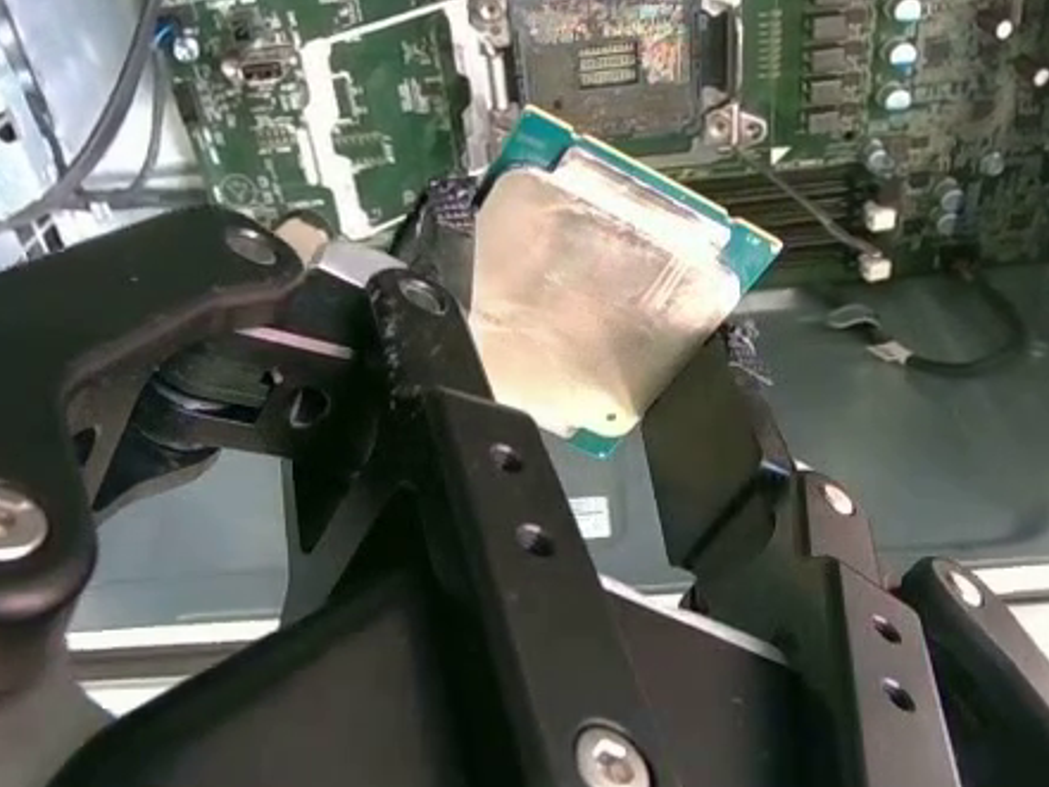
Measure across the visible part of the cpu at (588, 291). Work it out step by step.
Real size ~ 3.9 cm
Opposite edges: (475, 227), (692, 351)
Size in the image = sqrt((692 - 475)**2 + (351 - 227)**2) = 250 px
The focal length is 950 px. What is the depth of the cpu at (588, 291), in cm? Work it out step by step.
Depth = focal length * real size / size in the image = 950 * 3.9 / 250 = 14.8 cm
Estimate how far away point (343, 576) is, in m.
0.096
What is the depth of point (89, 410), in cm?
7.9
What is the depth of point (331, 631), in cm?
7.0
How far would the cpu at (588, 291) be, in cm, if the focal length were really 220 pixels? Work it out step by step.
Depth = focal length * real size / size in the image = 220 * 3.9 / 250 = 3.4 cm
